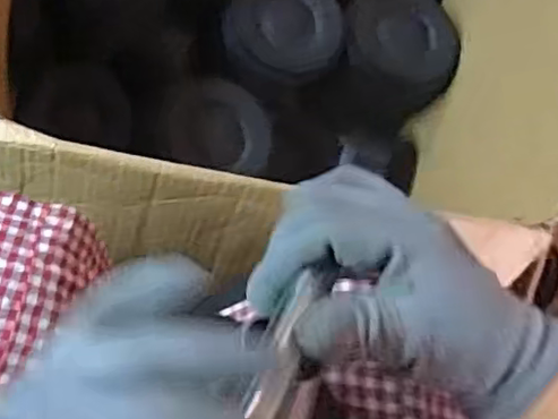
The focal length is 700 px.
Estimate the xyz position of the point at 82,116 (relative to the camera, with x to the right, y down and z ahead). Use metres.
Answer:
(-0.203, -0.096, 0.698)

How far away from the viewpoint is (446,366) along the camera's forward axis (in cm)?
33.1

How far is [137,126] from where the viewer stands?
71.8 cm

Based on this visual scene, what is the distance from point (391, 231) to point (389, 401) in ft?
0.397

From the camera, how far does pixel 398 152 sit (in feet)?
2.803

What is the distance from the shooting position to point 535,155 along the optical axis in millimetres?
608

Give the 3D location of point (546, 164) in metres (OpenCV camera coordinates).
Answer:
(0.184, -0.036, 0.596)

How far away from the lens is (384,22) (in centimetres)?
78.6

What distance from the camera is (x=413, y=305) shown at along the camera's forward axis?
1.084 ft

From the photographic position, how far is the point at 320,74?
2.532 ft

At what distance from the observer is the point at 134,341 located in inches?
9.64

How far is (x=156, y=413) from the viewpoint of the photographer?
0.221 m

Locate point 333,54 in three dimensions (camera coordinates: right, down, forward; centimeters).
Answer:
(4.9, -16.3, 77.2)
